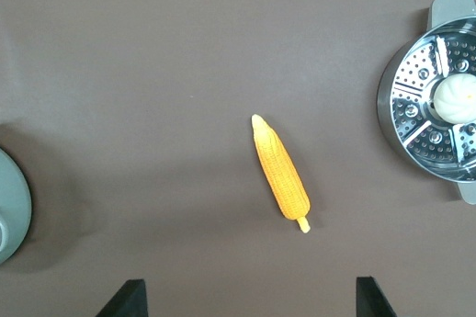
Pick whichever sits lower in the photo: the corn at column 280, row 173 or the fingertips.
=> The fingertips
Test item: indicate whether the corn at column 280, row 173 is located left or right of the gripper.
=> Right
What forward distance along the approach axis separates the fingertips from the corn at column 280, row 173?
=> ~0.403m
